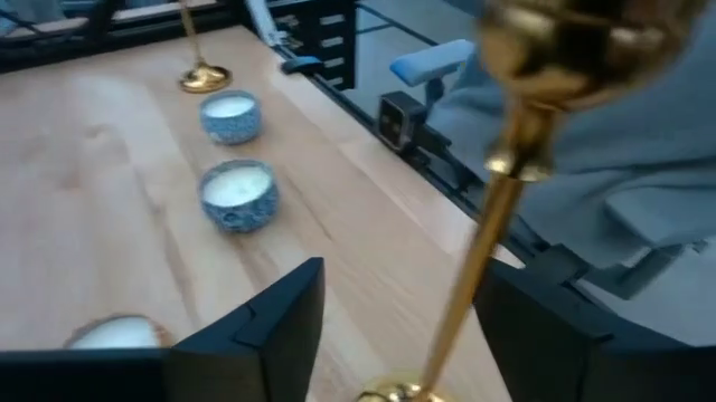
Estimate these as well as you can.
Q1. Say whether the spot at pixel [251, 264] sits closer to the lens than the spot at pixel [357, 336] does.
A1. no

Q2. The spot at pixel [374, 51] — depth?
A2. 251.6 centimetres

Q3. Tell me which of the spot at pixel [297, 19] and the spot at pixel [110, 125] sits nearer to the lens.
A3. the spot at pixel [110, 125]

